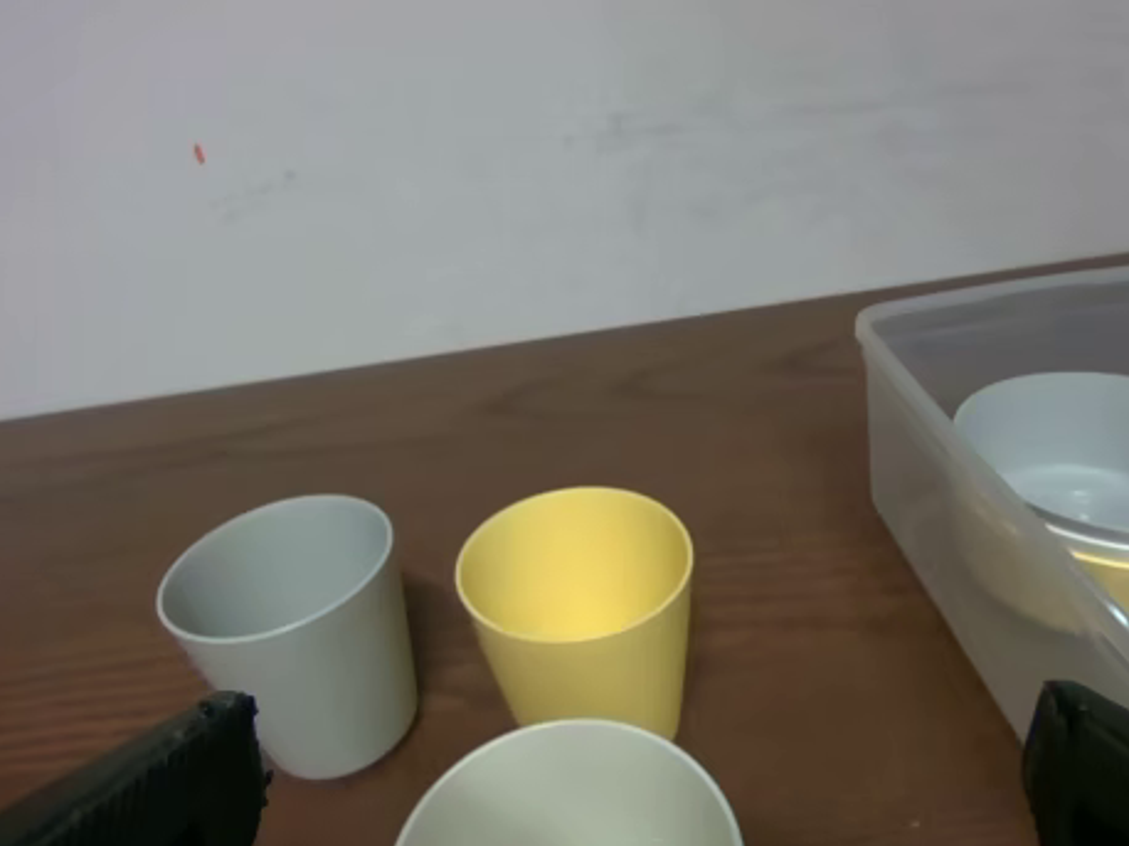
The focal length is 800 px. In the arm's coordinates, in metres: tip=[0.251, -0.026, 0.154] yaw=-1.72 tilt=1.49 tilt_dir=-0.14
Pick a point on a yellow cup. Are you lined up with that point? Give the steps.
Yellow cup: at (575, 563)
Spot straight below the gripper: below the image
Error right in the image ≈ -0.029 m
Error up in the image ≈ 0.170 m
Image right, in the arm's axes = (cos(yaw), sin(yaw)) = (cos(-1.72), sin(-1.72)) = (-0.149, -0.989)
Image up, in the arm's axes = (-sin(yaw), cos(yaw)) = (0.989, -0.149)
Move = error right × image right + error up × image up = -0.029 × (-0.149, -0.989) + 0.170 × (0.989, -0.149) = (0.172, 0.003) m
New position = tip + move = (0.251, -0.026) + (0.172, 0.003) = (0.423, -0.023) m
Distance to move = √(0.172² + 0.003²) = 0.172 m
Lined up (within 0.02 m)? 0.172 ≥ 0.02, so no
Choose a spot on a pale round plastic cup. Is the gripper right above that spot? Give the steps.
Pale round plastic cup: at (279, 600)
Spot straight below the gripper: below the image
Error right in the image ≈ -0.143 m
Error up in the image ≈ 0.168 m
Image right, in the arm's axes = (cos(yaw), sin(yaw)) = (cos(-1.72), sin(-1.72)) = (-0.149, -0.989)
Image up, in the arm's axes = (-sin(yaw), cos(yaw)) = (0.989, -0.149)
Move = error right × image right + error up × image up = -0.143 × (-0.149, -0.989) + 0.168 × (0.989, -0.149) = (0.187, 0.116) m
New position = tip + move = (0.251, -0.026) + (0.187, 0.116) = (0.438, 0.090) m
Distance to move = √(0.187² + 0.116²) = 0.220 m
Lined up (within 0.02 m)? 0.220 ≥ 0.02, so no
